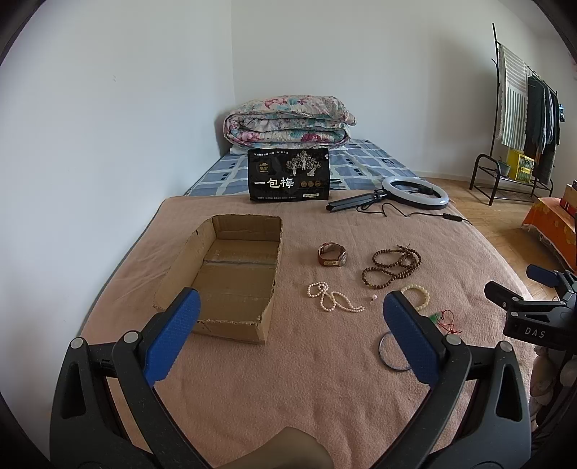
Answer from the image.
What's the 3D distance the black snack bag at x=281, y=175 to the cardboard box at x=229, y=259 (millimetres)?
About 303 millimetres.
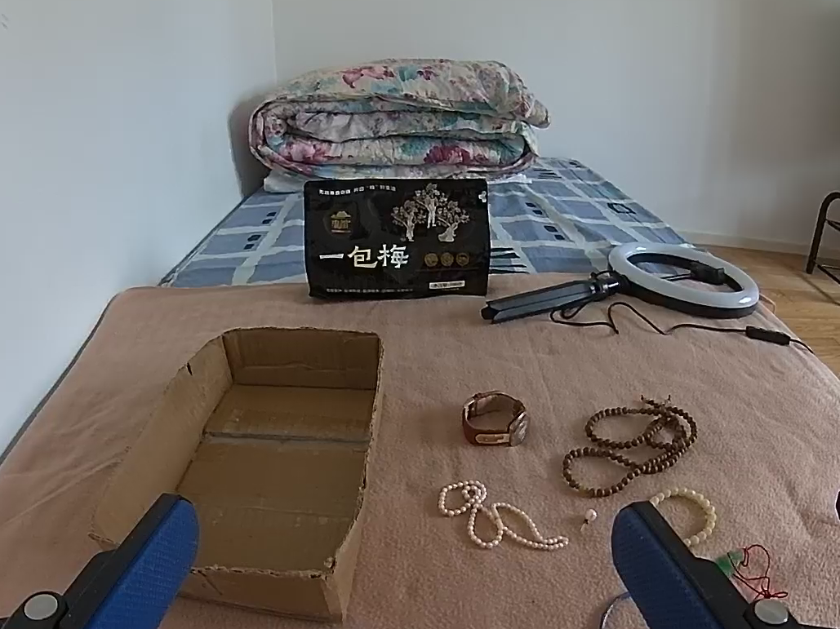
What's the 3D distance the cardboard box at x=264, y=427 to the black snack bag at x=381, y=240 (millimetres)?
About 299 millimetres.
